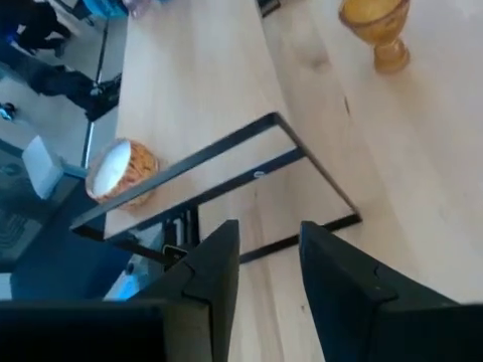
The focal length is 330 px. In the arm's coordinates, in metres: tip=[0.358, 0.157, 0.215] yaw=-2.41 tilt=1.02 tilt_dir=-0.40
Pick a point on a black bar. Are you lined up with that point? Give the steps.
Black bar: at (245, 134)
Going straight down, the gripper lands at: (406, 312)
Error right in the picture ≈ -0.042 m
Error up in the picture ≈ 0.088 m
Picture right, in the arm's axes = (cos(yaw), sin(yaw)) = (cos(-2.41), sin(-2.41)) = (-0.744, -0.668)
Picture up, in the arm's axes = (-sin(yaw), cos(yaw)) = (0.668, -0.744)
Move = error right × picture right + error up × picture up = -0.042 × (-0.744, -0.668) + 0.088 × (0.668, -0.744) = (0.090, -0.037) m
Goal = tip + move = (0.358, 0.157) + (0.090, -0.037) = (0.448, 0.120) m
Distance to move = √(0.090² + (-0.037)²) = 0.097 m
Lined up (within 0.02 m)? 0.097 ≥ 0.02, so no
